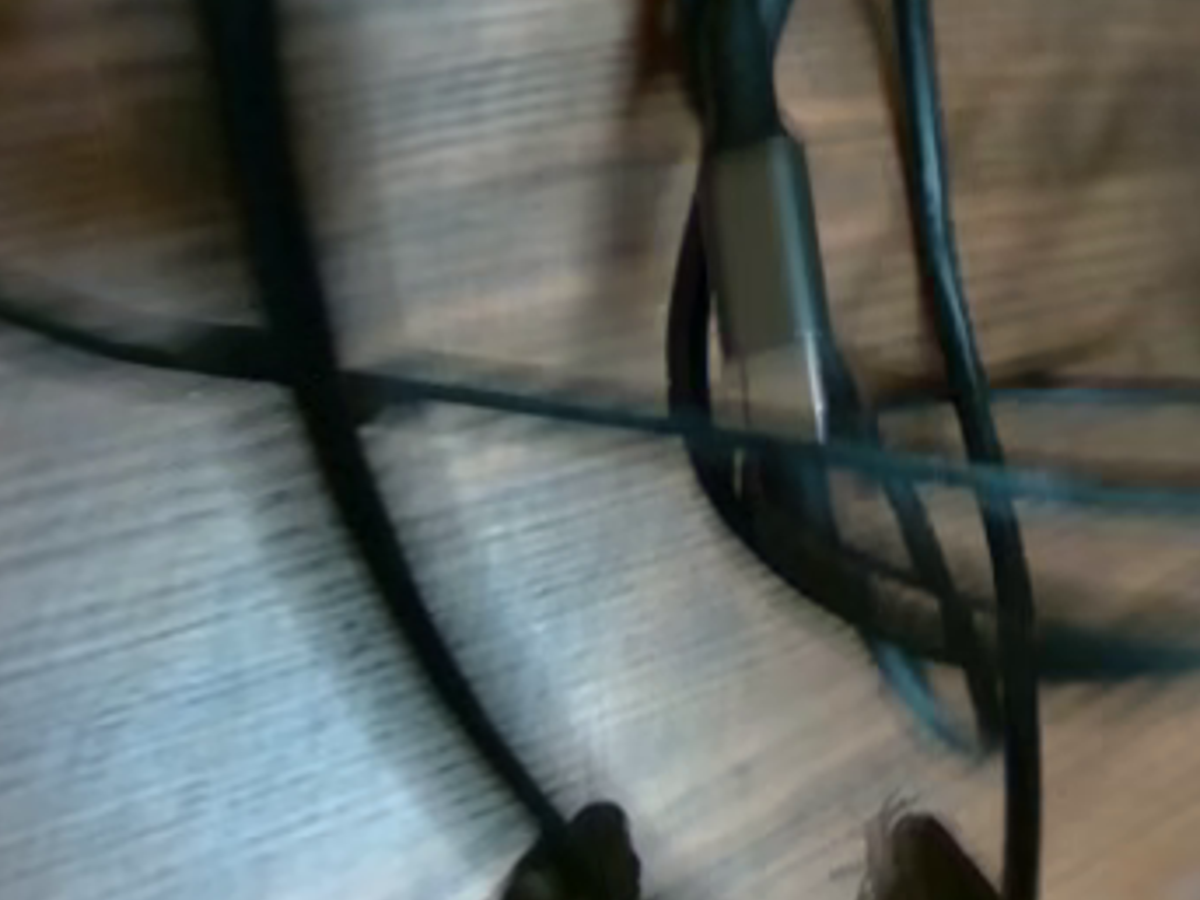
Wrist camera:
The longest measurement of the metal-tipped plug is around 4 centimeters.
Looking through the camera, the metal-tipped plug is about 14 centimeters away.
